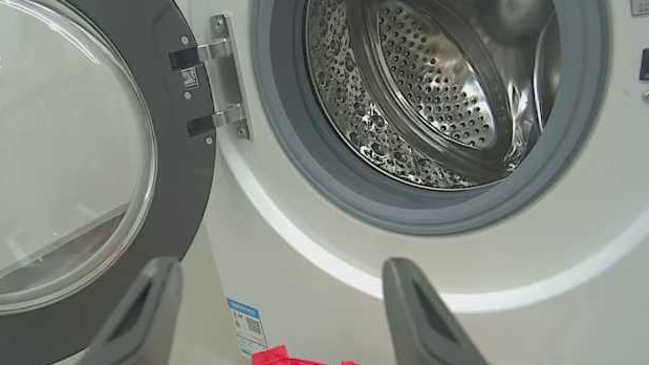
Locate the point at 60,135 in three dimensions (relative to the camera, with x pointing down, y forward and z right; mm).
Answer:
(-46, 473, -251)

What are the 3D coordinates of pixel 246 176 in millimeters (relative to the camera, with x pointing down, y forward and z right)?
(-7, 659, -101)

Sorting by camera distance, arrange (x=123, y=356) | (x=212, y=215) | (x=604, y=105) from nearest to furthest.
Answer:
(x=123, y=356) < (x=604, y=105) < (x=212, y=215)

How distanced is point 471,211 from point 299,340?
333mm

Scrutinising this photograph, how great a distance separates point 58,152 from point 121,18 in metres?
0.147

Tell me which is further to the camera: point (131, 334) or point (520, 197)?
point (520, 197)

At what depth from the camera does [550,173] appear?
0.461 meters

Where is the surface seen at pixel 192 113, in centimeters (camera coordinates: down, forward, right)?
(-7.7, 58.6, -15.1)

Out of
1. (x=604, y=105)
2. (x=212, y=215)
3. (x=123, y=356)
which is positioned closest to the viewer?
(x=123, y=356)

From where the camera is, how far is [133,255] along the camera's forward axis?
54.8cm

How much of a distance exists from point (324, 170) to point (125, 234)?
0.232 meters

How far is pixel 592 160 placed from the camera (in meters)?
0.444

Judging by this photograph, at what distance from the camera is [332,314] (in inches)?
25.56

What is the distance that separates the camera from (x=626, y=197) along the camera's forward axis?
1.428ft

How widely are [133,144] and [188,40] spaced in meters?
0.131

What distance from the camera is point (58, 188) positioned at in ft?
1.563

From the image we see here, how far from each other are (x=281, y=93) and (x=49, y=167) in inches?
10.02

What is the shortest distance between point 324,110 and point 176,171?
18.2 centimetres

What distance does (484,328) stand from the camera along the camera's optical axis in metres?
0.522

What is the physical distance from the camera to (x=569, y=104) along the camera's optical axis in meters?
0.433

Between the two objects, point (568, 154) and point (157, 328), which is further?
point (568, 154)

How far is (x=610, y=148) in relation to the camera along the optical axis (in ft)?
1.420

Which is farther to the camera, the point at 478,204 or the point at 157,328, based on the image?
the point at 478,204
